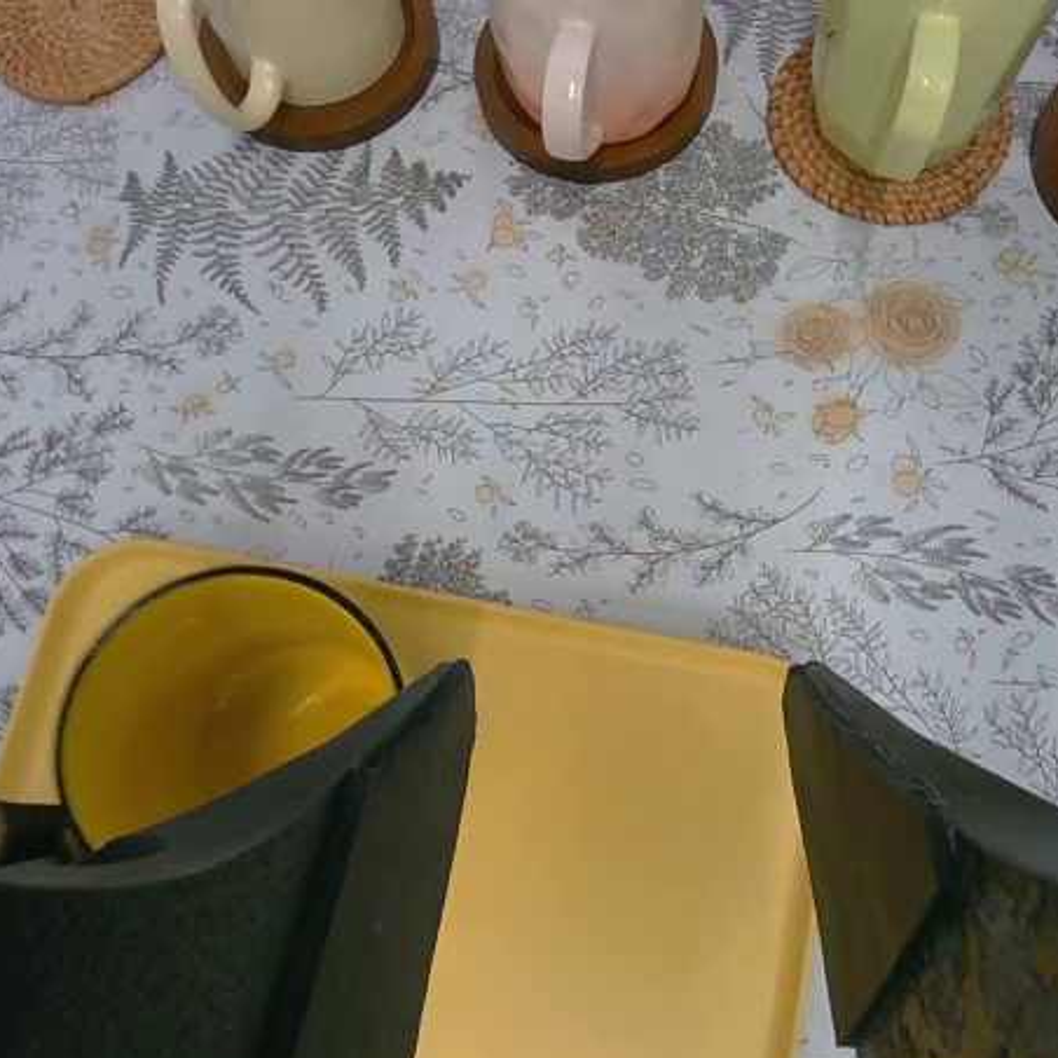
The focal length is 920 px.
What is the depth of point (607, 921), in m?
0.330
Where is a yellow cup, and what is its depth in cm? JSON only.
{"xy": [242, 665], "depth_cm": 29.2}
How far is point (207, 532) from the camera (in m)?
0.371
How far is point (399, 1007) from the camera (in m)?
0.106
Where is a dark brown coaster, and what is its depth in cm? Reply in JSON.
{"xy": [616, 162], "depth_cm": 39.2}
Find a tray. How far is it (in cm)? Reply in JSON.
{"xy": [628, 935], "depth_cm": 32.8}
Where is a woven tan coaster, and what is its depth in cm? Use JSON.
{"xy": [820, 169], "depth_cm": 39.6}
